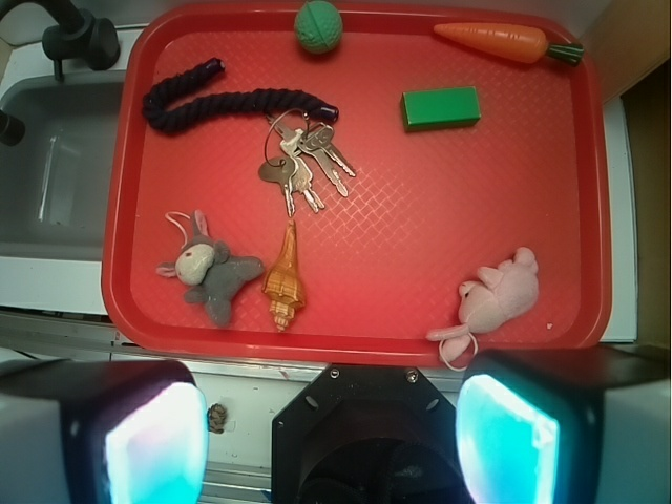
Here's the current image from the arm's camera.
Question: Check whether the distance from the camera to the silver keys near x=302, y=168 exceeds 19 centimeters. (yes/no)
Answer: Yes

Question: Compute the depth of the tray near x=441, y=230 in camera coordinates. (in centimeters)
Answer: It's about 28.1 centimeters away.

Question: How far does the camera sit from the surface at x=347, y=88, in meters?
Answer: 0.296 meters.

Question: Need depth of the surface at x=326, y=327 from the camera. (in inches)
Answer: It's 10.9 inches away.

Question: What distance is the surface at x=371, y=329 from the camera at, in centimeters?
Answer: Roughly 27.5 centimeters.

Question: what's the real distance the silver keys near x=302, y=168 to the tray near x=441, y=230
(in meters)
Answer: Somewhere around 0.124 meters.

